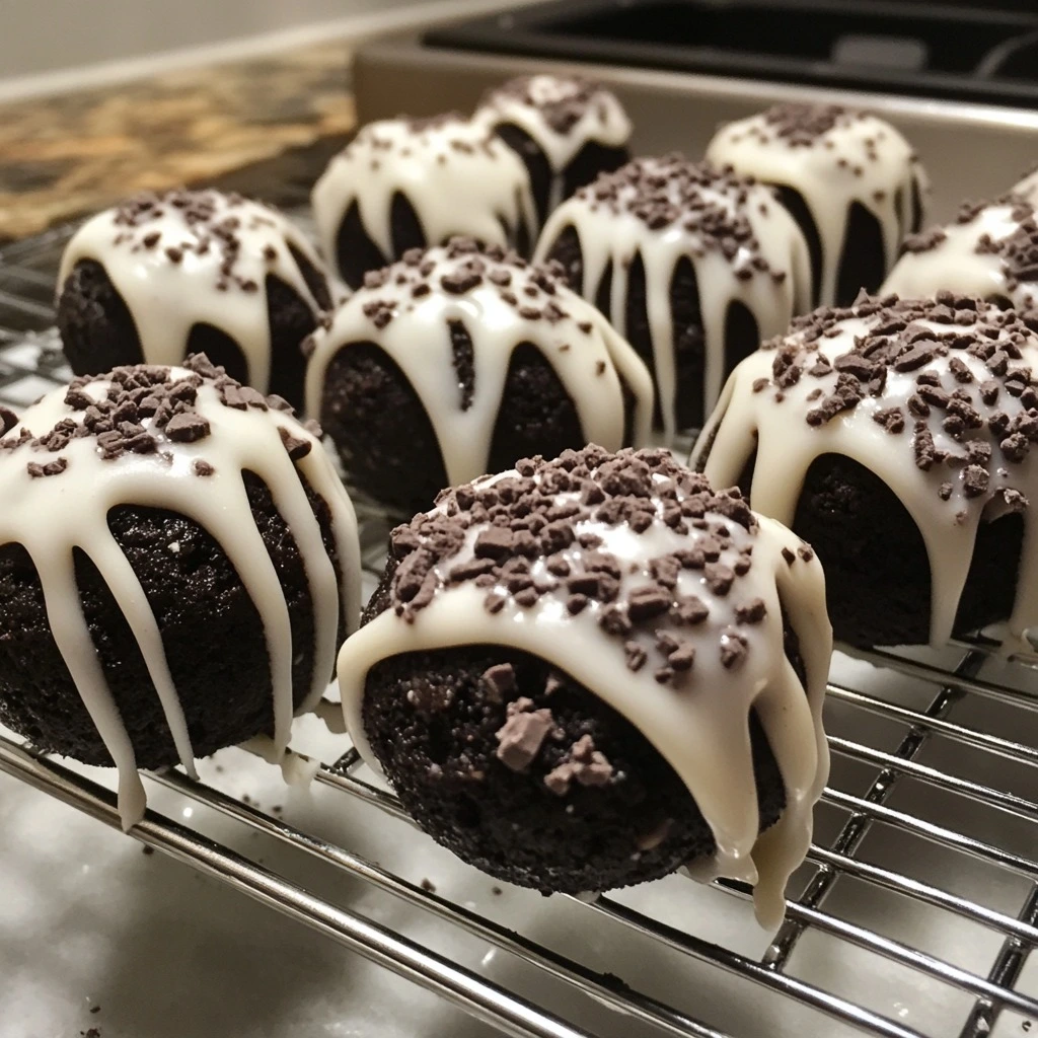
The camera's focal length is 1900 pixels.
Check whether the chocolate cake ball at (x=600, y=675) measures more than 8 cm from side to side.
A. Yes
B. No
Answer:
B.
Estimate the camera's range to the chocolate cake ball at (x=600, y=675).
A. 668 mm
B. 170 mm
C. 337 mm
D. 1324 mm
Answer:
B.
